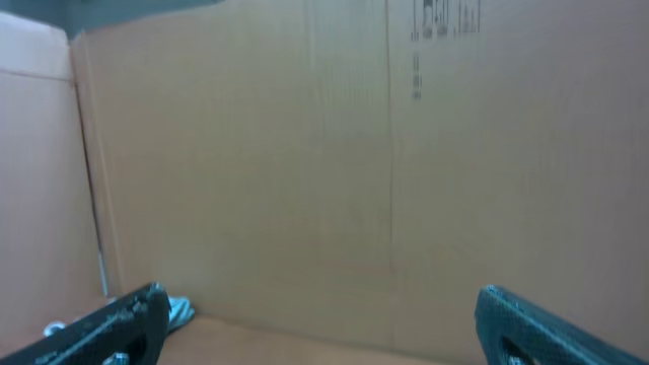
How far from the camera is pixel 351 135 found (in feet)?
2.113

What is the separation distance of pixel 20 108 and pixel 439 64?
3.368ft

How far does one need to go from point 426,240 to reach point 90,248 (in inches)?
39.59

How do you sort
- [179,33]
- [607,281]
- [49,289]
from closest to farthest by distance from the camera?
[607,281] → [179,33] → [49,289]

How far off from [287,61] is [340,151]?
0.692ft

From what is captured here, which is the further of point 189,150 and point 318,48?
point 189,150

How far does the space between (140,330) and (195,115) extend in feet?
2.475

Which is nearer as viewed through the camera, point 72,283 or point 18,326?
point 18,326

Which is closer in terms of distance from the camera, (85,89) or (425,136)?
(425,136)

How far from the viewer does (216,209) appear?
2.616ft

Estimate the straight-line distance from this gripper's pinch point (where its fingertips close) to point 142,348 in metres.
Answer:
0.047

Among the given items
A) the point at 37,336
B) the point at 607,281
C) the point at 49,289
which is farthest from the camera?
the point at 49,289

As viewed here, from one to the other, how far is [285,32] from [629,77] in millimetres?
571

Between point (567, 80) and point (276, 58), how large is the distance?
20.09 inches

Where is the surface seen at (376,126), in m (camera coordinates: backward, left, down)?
(-0.624, -0.104, -0.104)

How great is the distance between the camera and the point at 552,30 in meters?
0.501

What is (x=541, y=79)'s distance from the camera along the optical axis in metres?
0.518

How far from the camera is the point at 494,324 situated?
0.085 metres

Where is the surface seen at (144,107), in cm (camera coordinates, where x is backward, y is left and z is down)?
(-81.8, 44.3, -18.3)

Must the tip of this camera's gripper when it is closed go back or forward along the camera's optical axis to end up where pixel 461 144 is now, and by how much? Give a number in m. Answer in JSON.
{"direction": "forward", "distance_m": 0.483}

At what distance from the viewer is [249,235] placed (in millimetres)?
776

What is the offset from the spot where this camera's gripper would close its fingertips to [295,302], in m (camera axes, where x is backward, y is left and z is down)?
(-0.673, 0.060, 0.249)

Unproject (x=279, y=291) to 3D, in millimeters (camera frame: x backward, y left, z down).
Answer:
(-777, 100, 261)

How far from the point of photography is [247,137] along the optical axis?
28.62 inches

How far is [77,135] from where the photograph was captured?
972 millimetres

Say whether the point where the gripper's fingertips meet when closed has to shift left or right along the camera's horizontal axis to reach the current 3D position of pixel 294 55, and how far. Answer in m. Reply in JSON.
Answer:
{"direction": "left", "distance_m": 0.053}

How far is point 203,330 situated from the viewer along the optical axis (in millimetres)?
813
